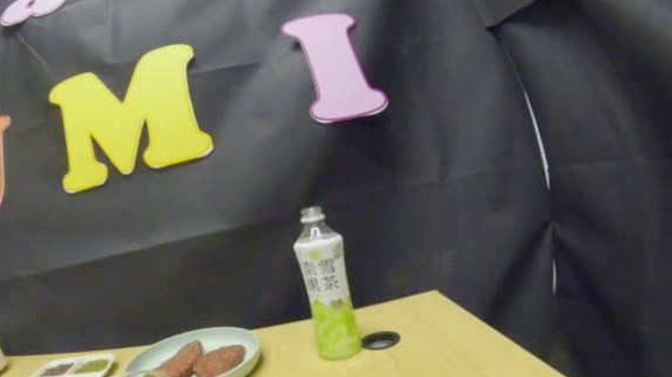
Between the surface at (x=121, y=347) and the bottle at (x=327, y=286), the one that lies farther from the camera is the surface at (x=121, y=347).
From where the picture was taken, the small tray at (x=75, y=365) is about 0.461 m away.
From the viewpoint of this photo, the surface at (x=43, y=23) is 0.686 m away.
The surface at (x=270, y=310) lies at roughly 0.716 m from the camera.
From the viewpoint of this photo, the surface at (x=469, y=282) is 0.782 m away.
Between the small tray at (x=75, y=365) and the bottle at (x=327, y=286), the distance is 0.489 m.
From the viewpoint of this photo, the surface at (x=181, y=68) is 0.756 m away.
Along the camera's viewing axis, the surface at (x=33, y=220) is 0.634 m out.
